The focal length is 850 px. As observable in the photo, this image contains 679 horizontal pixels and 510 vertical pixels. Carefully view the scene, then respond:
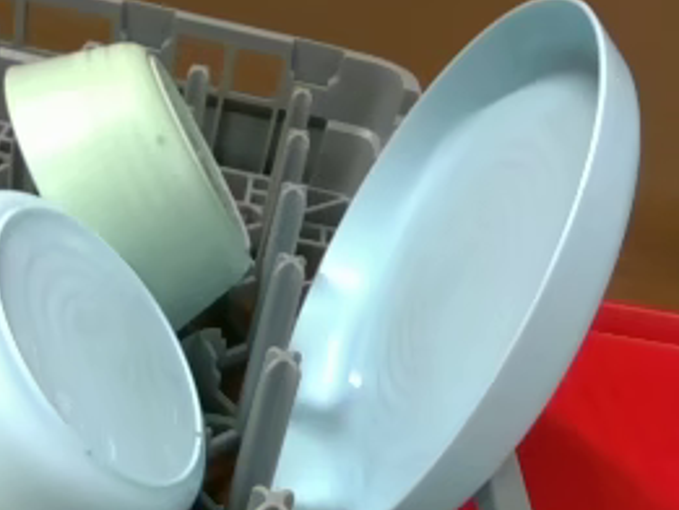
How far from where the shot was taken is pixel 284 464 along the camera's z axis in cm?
29.3

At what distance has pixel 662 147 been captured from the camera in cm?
64.9

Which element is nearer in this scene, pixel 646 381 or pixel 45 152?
pixel 45 152

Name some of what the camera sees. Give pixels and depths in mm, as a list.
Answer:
- plate (472, 279): 280 mm

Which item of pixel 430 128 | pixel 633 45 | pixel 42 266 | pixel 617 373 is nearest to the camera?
pixel 42 266

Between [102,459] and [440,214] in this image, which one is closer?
[102,459]

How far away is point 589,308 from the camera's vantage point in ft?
0.61

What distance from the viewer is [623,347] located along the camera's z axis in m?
0.46

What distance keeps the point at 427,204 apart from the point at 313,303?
0.06m

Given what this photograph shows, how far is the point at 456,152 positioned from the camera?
0.32m

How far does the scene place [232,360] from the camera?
0.35m

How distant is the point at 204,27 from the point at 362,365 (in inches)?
8.84

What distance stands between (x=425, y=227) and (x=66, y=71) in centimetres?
14.1

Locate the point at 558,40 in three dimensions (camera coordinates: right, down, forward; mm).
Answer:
(68, -67, 261)

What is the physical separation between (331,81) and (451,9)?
0.534ft

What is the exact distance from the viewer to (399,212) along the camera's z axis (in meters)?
0.34

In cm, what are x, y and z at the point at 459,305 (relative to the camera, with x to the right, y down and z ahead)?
(3.9, 1.6, 27.9)

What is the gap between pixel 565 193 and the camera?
0.24 m
